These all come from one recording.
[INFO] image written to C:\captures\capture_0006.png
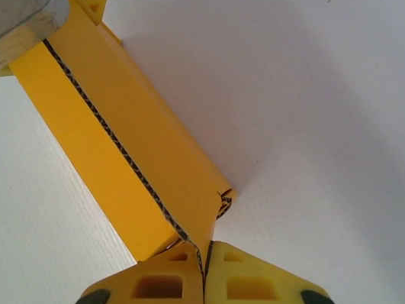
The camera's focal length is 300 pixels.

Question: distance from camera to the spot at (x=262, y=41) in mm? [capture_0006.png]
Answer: Approximately 215 mm.

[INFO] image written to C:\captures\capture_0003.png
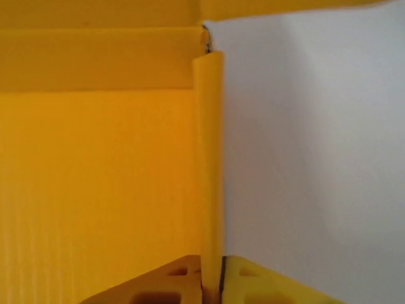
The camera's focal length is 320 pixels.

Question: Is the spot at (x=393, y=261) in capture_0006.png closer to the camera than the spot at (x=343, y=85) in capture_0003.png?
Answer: Nope.

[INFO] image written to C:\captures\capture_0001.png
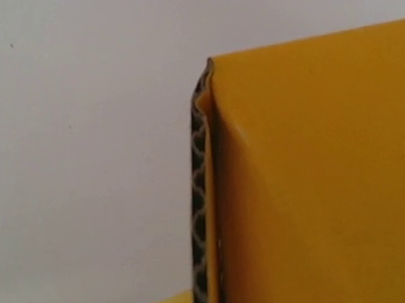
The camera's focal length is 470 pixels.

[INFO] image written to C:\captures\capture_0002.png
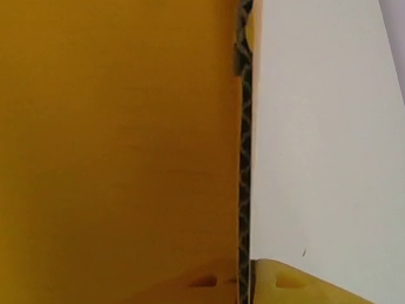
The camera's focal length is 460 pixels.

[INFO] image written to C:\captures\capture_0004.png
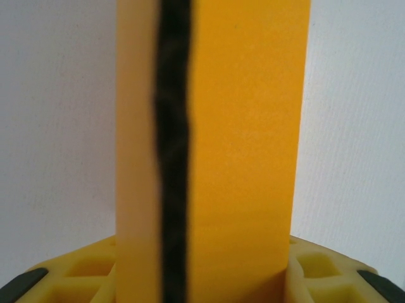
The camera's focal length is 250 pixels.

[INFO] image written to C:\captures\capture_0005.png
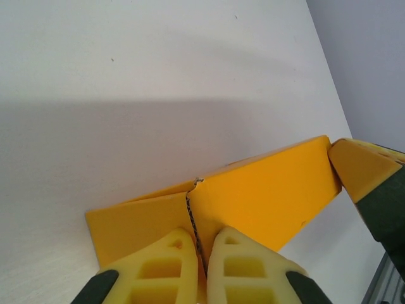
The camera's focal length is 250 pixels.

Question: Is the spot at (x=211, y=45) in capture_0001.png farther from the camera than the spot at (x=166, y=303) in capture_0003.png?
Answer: Yep.

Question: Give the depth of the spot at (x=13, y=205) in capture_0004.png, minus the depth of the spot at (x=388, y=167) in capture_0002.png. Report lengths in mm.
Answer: -285 mm.

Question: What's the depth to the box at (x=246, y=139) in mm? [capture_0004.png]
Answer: Approximately 55 mm.

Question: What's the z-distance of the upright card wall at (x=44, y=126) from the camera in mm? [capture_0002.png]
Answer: Approximately 148 mm.

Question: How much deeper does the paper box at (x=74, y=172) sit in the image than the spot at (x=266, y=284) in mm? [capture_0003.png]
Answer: Approximately 48 mm.

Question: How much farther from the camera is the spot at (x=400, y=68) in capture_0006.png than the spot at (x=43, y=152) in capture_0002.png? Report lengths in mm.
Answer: 47 mm.

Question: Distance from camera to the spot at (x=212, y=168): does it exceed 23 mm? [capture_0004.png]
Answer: Yep.

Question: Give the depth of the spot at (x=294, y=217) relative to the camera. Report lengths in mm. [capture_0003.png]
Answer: Approximately 111 mm.

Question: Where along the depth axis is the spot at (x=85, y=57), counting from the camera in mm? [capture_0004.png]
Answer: Approximately 141 mm.

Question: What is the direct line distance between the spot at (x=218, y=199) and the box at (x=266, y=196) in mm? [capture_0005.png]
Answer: Approximately 37 mm.

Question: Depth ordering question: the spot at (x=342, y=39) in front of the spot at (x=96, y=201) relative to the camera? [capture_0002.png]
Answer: Nope.

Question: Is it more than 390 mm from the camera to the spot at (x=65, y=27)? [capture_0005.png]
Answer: Nope.

